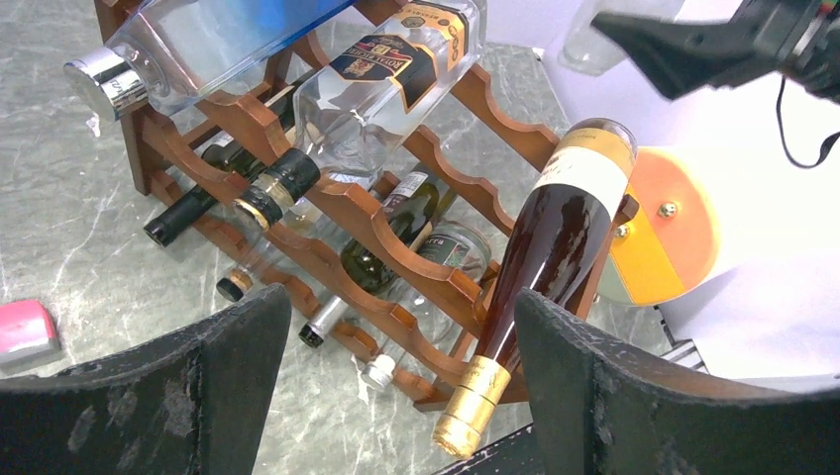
Looking at the image, are the gripper's fingertips to the left or to the right of the pale silver cap at 106,83?
[a] left
[b] right
=> b
The black cap at 310,336 doesn't move. Which way, right or left, does the pale silver cap at 106,83 need to travel in the image to reach it?
[a] right
[b] left
=> a
If the robot picked up the pale silver cap at 106,83 and set it down at the black cap at 310,336, would the object move farther from the camera or closer to the camera?
[a] closer
[b] farther
=> b
vertically in the picture, does the pale silver cap at 106,83 go down or up to reach the black cap at 310,336?
[a] up
[b] down
=> b
